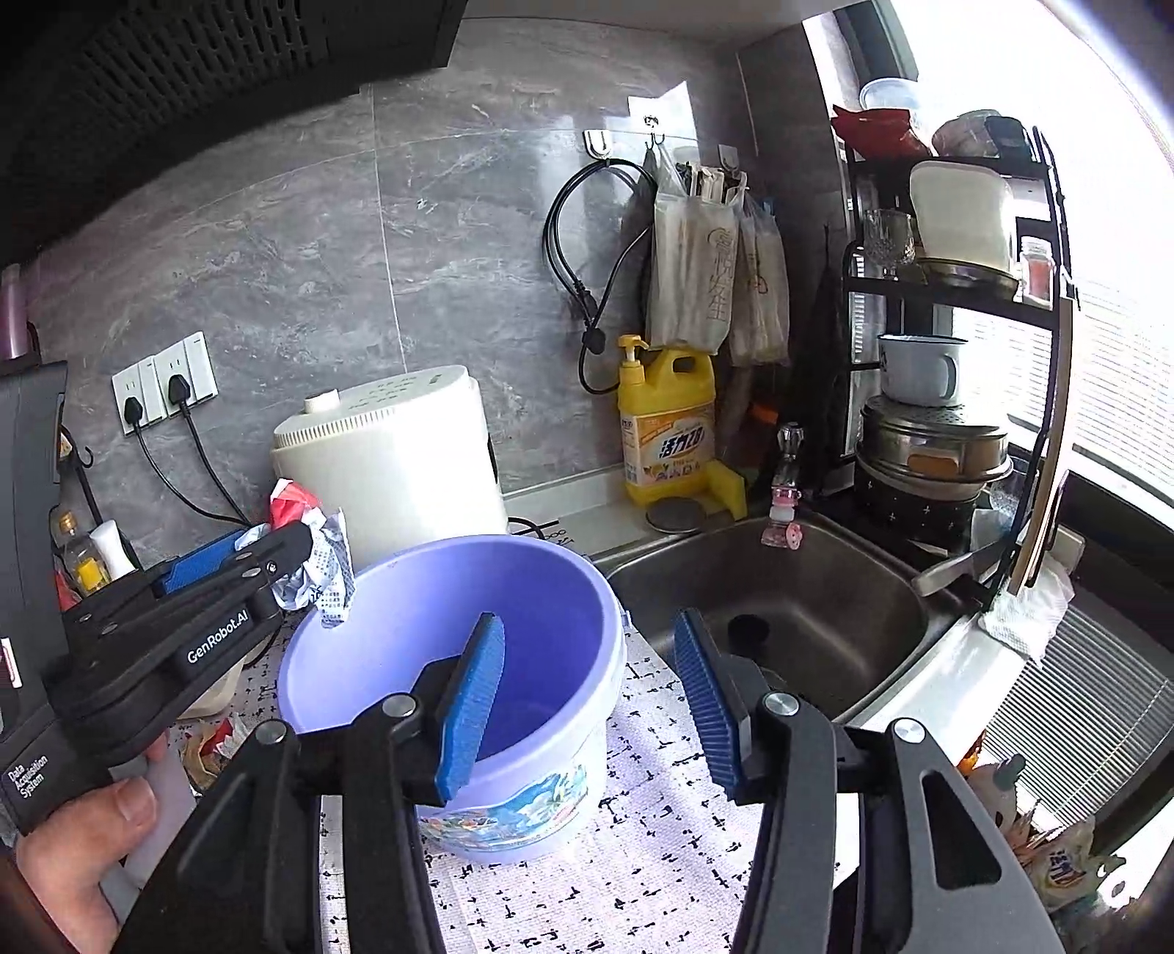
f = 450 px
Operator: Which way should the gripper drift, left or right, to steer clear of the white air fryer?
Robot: right
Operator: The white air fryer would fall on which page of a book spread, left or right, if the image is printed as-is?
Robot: left
